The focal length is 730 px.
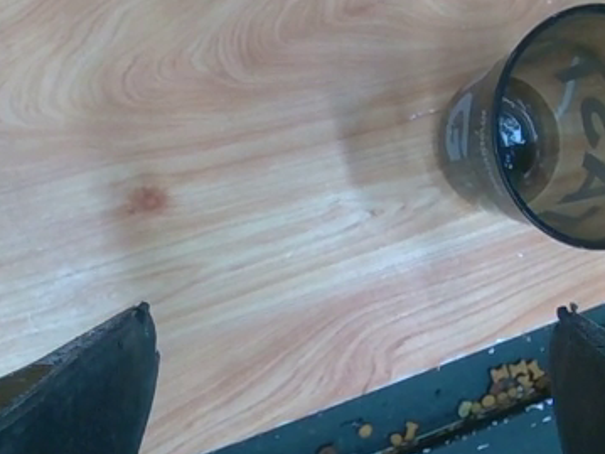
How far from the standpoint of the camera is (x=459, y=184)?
0.326 m

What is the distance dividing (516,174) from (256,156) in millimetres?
123

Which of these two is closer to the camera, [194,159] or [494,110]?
[494,110]

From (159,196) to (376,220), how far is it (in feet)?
0.323

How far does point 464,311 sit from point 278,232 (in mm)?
99

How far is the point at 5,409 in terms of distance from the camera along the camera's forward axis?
3.69 inches

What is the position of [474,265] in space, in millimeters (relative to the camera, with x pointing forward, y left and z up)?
(349, -84, -19)

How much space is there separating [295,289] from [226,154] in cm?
6.8

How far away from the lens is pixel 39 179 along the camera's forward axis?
0.311m

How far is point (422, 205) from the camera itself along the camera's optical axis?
34.3cm

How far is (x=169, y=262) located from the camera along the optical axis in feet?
1.058

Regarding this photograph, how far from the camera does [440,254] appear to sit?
1.133ft

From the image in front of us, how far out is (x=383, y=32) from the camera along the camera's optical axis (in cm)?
33.5

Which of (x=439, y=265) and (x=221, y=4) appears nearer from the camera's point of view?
(x=221, y=4)

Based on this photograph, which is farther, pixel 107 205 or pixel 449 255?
pixel 449 255

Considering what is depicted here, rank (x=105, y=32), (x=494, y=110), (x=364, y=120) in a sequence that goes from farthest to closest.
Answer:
(x=364, y=120) > (x=105, y=32) > (x=494, y=110)

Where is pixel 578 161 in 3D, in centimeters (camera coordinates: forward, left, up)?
(32.1, -12.5, 3.0)

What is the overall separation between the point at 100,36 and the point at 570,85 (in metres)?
0.205

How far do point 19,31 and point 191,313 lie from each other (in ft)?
0.448

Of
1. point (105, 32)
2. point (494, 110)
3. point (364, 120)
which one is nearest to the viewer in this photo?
point (494, 110)

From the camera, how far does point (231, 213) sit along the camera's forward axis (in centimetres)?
32.6

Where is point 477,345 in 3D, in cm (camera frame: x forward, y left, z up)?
(35.1, -8.6, -5.8)

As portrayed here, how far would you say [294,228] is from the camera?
1.088ft
